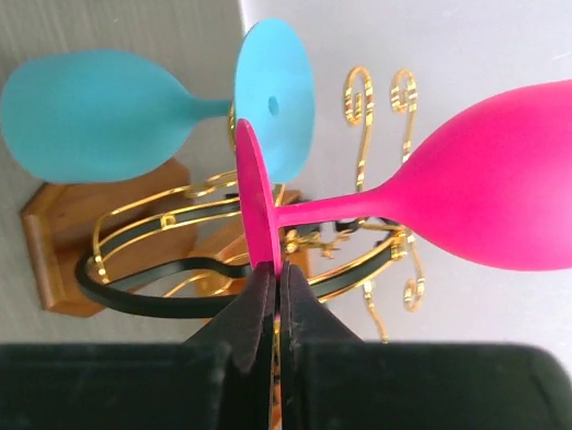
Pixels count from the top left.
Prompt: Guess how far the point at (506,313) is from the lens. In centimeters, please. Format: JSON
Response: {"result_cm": 66.6}

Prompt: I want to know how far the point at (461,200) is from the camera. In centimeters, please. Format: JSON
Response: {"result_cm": 16.0}

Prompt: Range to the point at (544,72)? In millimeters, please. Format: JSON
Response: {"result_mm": 539}

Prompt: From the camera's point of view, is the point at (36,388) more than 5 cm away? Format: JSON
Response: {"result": false}

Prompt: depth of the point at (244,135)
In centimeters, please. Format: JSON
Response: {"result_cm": 14.8}

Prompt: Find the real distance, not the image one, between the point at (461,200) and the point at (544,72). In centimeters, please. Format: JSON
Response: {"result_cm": 49.1}

